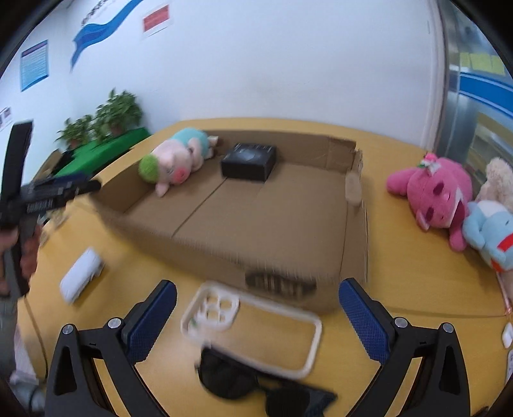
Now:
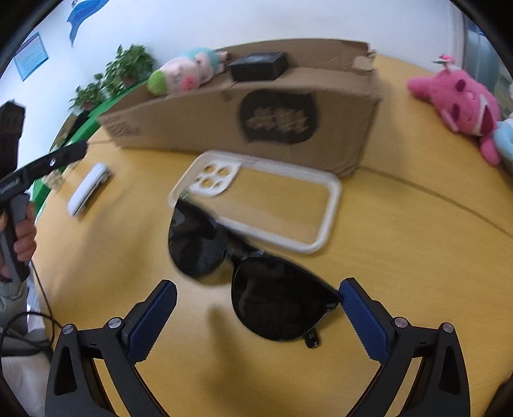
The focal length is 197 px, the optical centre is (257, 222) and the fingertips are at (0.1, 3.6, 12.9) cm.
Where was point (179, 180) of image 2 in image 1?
[186, 310]
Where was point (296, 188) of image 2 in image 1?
[288, 327]
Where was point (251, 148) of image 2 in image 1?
[249, 287]
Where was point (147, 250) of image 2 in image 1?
[160, 365]
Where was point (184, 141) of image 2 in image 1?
[181, 261]
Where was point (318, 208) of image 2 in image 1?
[305, 343]
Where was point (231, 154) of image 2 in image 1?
[229, 288]
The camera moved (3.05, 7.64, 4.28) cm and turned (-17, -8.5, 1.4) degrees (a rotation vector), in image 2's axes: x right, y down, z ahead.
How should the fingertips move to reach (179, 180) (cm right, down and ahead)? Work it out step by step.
Match in image 1: (186, 310)
Lens distortion: too large to triangulate
Depth ≈ 18.5 cm
Right of the camera ≈ -7.8 cm
Down from the camera ≈ -4.2 cm
From the fingertips = (right, down, depth) - fingertips = (-7.8, -4.2, 18.5) - (0.1, 3.6, 12.9) = (-7.9, -7.8, 5.6) cm
Between the fingers? no
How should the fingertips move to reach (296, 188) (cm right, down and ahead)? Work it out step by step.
Match in image 1: (288, 327)
Lens distortion: too large to triangulate
Depth ≈ 15.3 cm
Right of the camera = (x - centre x) * depth / focal length = (296 - 257) * 15.3 / 197 = 3.0 cm
Down from the camera = (y - centre y) * depth / focal length = (188 - 222) * 15.3 / 197 = -2.6 cm
From the fingertips = (right, down, depth) - fingertips = (3.0, -2.6, 15.3) - (0.1, 3.6, 12.9) = (2.9, -6.2, 2.4) cm
Between the fingers? no
